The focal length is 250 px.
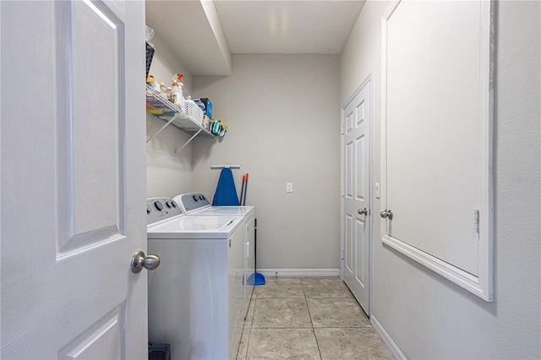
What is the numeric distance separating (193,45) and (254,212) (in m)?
1.68

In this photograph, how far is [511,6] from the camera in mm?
782

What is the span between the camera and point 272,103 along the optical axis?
2.90 m

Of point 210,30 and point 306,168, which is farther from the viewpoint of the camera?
point 306,168

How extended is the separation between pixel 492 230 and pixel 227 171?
234 cm

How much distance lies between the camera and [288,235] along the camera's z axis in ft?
9.56

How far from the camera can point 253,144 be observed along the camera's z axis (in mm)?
2898

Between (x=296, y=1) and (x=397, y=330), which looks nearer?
(x=397, y=330)

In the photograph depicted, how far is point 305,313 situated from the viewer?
207 centimetres

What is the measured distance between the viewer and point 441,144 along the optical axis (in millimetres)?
1109

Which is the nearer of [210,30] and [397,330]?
[397,330]

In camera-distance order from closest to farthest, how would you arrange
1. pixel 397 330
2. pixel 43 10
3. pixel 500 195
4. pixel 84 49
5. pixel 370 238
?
pixel 43 10, pixel 84 49, pixel 500 195, pixel 397 330, pixel 370 238

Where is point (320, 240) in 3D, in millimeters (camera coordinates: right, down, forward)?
(575, 691, 2908)

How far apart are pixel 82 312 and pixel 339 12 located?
2574 mm

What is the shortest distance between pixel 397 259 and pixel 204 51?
2.32m

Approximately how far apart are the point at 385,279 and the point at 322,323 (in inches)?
24.8

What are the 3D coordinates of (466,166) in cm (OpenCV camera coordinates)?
(74, -5, 96)

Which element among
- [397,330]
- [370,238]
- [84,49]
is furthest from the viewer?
[370,238]

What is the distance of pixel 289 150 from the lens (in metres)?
2.90

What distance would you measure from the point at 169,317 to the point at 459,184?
1450mm

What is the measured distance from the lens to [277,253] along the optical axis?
291 cm

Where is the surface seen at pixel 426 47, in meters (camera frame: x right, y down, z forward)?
(0.75, -0.63, 1.22)

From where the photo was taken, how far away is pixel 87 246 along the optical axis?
529mm
